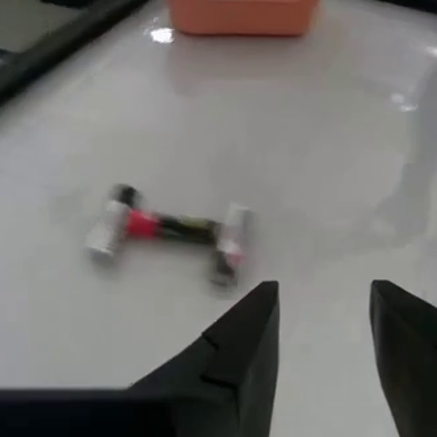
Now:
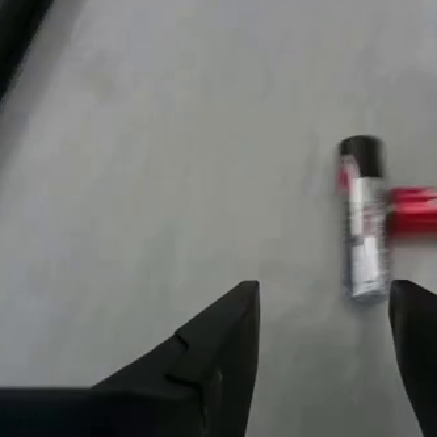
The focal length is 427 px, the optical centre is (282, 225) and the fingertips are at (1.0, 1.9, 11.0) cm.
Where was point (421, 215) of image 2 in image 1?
[142, 222]
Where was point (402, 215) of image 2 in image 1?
[133, 221]
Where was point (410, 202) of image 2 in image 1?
[138, 216]
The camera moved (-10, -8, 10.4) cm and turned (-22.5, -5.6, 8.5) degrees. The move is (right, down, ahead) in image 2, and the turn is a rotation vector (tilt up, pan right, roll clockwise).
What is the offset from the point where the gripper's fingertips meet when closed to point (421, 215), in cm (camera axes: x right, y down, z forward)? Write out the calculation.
In image 1: (142, 222)
Lens distortion: small
With the camera's turn undone = (142, 222) rotated by (22.5, 5.6, -8.5) degrees = (167, 67)
Parallax in x = 167 − 421 = -254 px
Pixels from centre = 167 − 282 = -115 px
Depth = (focal length × move right − pixels from centre × move ahead) ÷ parallax = (427 × (-10) − (-115) × 10.4) ÷ (-254) = (-4270 − (-1196)) ÷ (-254) = -3074 ÷ (-254) = 12.1 cm
Right of the camera = (x − centre x) × depth ÷ focal length = (421 − 282) × 12.1 ÷ 427 = 3.9 cm
Down from the camera = (y − centre y) × depth ÷ focal length = (215 − 225) × 12.1 ÷ 427 = -0.3 cm
From the fingertips = (right, down, depth) − fingertips = (3.9, -0.3, 12.1) − (1.0, 1.9, 11.0) = (2.9, -2.2, 1.1) cm
Would closing now pinch that exact spot? no
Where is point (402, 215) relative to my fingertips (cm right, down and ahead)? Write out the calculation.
In image 1: (133, 221)
Lens distortion: small
With the camera's turn undone = (133, 221) rotated by (22.5, 5.6, -8.5) degrees = (158, 68)
Parallax in x = 158 − 402 = -244 px
Pixels from centre = 158 − 282 = -124 px
Depth = (focal length × move right − pixels from centre × move ahead) ÷ parallax = (427 × (-10) − (-124) × 10.4) ÷ (-244) = (-4270 − (-1289.6)) ÷ (-244) = -2980.4 ÷ (-244) = 12.2 cm
Right of the camera = (x − centre x) × depth ÷ focal length = (402 − 282) × 12.2 ÷ 427 = 3.4 cm
Down from the camera = (y − centre y) × depth ÷ focal length = (215 − 225) × 12.2 ÷ 427 = -0.3 cm
From the fingertips = (right, down, depth) − fingertips = (3.4, -0.3, 12.2) − (1.0, 1.9, 11.0) = (2.4, -2.2, 1.2) cm
Would closing now pinch that exact spot? no
